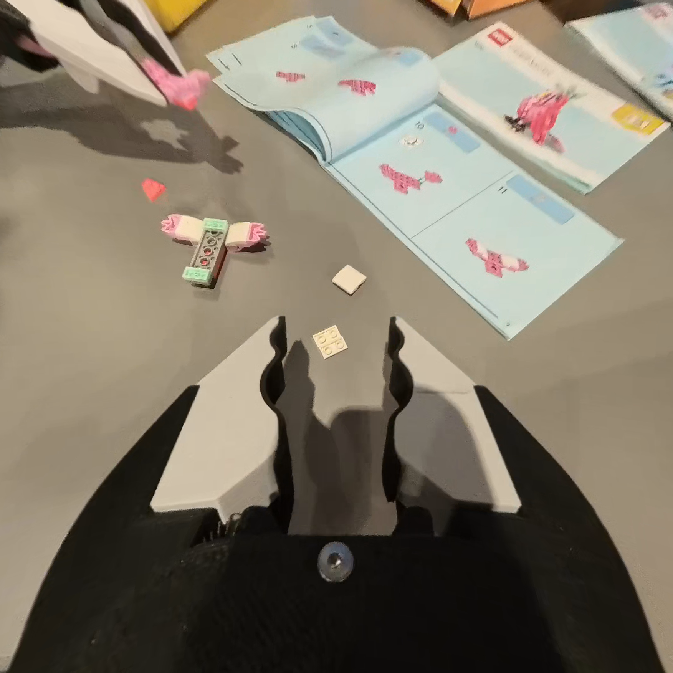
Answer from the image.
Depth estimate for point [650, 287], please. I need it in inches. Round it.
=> Roughly 8 in.
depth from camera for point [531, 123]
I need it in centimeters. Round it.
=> That's 28 cm.
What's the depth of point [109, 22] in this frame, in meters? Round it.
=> It's about 0.27 m away.
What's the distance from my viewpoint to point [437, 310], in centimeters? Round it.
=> Maybe 20 cm.
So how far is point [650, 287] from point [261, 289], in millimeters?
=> approx 262 mm
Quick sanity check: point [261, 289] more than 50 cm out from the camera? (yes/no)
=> No.
